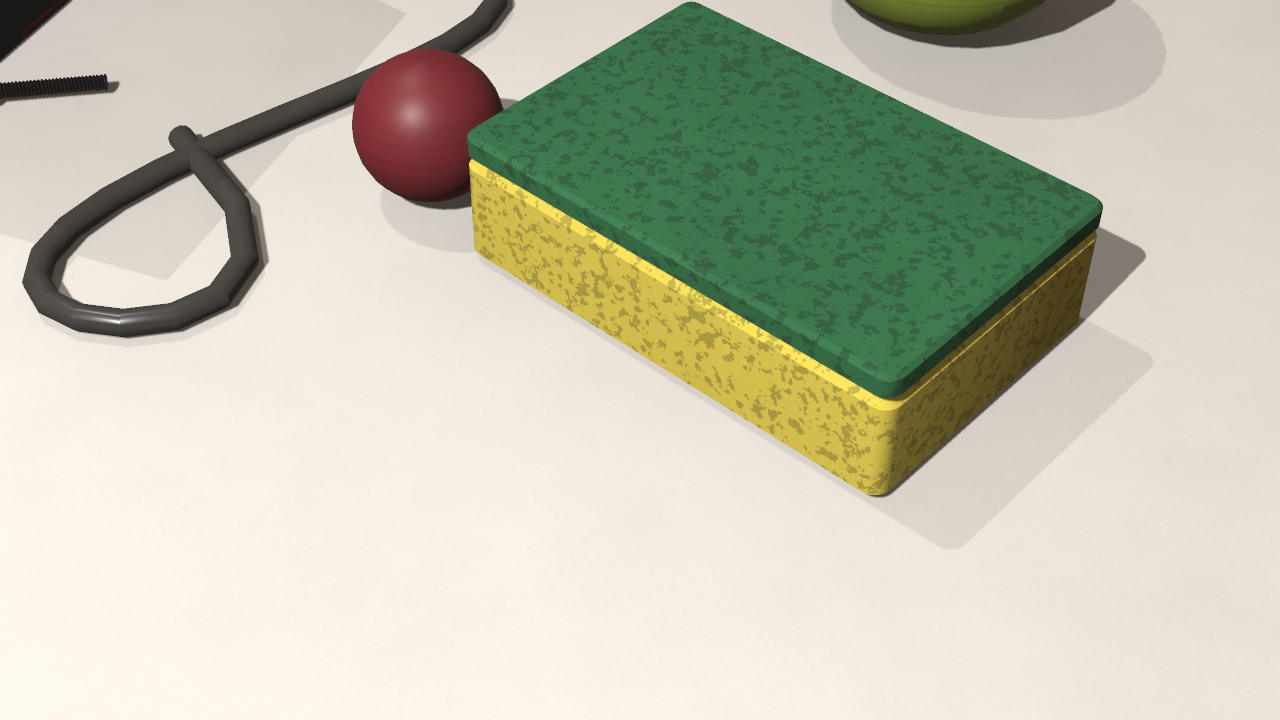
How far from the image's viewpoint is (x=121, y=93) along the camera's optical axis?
44.6 cm

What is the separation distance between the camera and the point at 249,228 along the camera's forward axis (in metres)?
0.401

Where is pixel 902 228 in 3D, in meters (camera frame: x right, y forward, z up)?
(0.050, 0.360, 0.025)

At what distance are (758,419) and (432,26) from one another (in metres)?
0.160

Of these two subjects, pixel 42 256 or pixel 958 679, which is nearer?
pixel 958 679

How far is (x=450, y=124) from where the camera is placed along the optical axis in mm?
394

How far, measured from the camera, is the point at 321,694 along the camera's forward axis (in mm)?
317

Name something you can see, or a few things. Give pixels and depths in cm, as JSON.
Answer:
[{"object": "bolt", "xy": [53, 86], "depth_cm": 44.1}, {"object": "ball", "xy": [422, 122], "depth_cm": 39.3}]

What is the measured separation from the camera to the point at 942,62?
45.8 centimetres

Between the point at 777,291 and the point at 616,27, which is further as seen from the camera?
the point at 616,27

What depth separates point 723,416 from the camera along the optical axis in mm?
367

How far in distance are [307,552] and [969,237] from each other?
0.447 ft

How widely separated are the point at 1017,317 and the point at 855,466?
0.044 m

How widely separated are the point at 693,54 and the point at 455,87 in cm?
5.1

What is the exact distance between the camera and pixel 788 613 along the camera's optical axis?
331 mm

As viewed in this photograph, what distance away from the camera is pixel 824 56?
0.460m

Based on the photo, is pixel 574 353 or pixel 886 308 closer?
pixel 886 308

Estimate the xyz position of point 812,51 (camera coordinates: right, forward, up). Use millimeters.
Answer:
(42, 461, 75)
